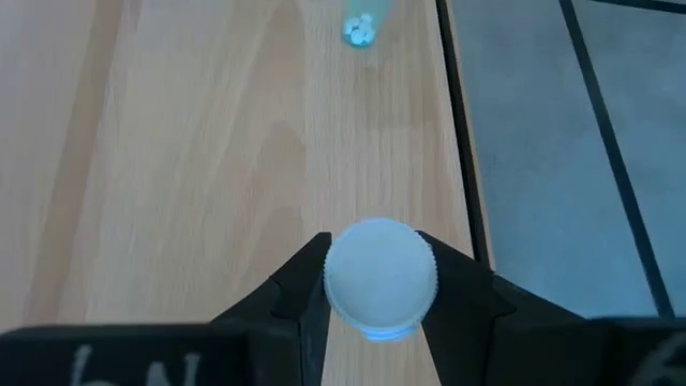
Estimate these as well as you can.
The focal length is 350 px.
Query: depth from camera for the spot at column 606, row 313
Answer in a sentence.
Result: From where the picture was taken, the spot at column 606, row 313 is about 118.8 cm away.
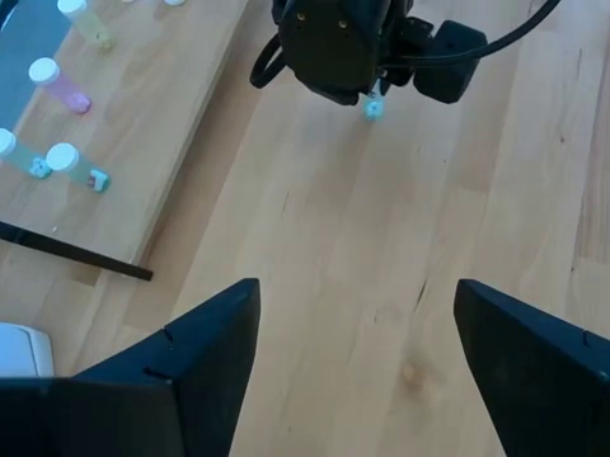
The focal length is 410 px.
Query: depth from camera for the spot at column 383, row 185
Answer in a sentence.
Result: From where the picture was taken, the spot at column 383, row 185 is about 44.8 cm away.
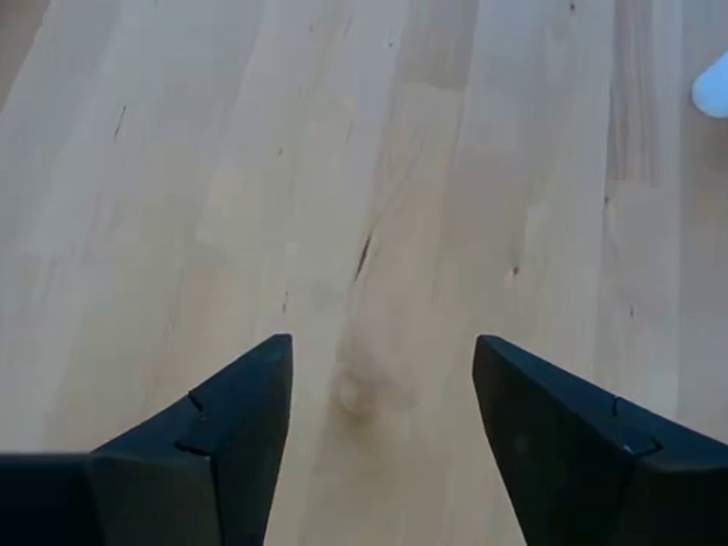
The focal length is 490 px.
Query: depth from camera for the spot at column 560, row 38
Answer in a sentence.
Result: From where the picture was taken, the spot at column 560, row 38 is about 33.8 cm away.
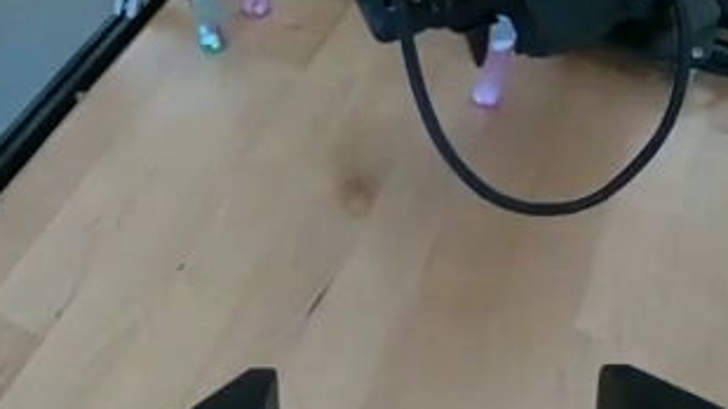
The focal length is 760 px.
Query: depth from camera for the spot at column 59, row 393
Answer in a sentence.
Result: From where the picture was taken, the spot at column 59, row 393 is about 42.2 cm away.
